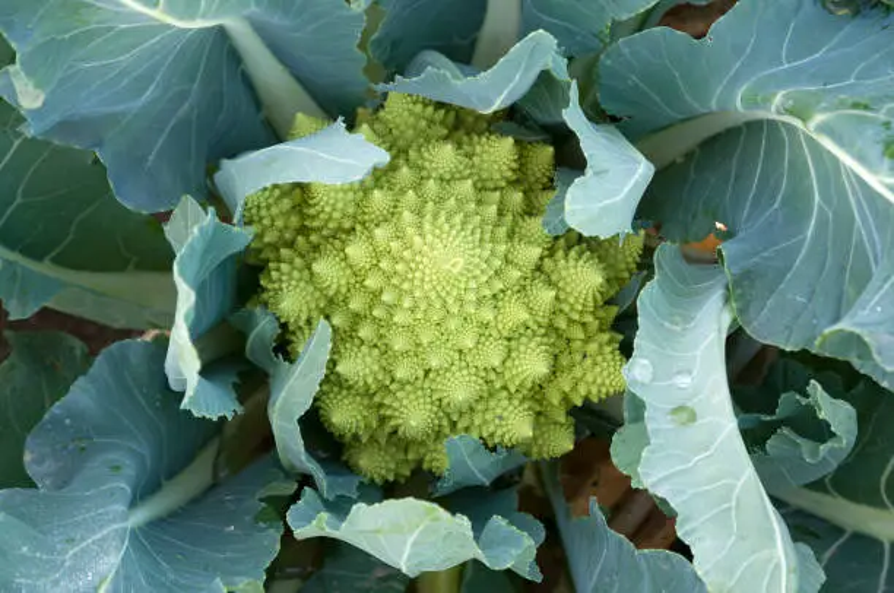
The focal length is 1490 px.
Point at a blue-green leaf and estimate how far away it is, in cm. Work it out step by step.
Location: (414, 535)
Opposite edges: (288, 514), (533, 552)
Span in pixels = sqrt((533 - 288)^2 + (552 - 514)^2) = 248 px
Actual span ≈ 9.1 cm
Distance from the camera = focal length * actual span / span in pixels = 1490 * 9.1 / 248 = 54.7 cm
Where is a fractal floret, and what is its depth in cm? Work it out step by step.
Location: (443, 292)
Opposite edges: (297, 120), (571, 444)
Span in pixels = sqrt((571 - 297)^2 + (444 - 120)^2) = 424 px
Actual span ≈ 17.6 cm
Distance from the camera = focal length * actual span / span in pixels = 1490 * 17.6 / 424 = 61.8 cm
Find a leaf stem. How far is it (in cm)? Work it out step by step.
Location: (270, 79)
Opposite edges: (231, 21), (295, 114)
Span in pixels = sqrt((295 - 231)^2 + (114 - 21)^2) = 113 px
Actual span ≈ 4.9 cm
Distance from the camera = focal length * actual span / span in pixels = 1490 * 4.9 / 113 = 64.6 cm
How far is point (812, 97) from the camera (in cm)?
56.1
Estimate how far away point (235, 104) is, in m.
0.635
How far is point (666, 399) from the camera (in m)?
0.547
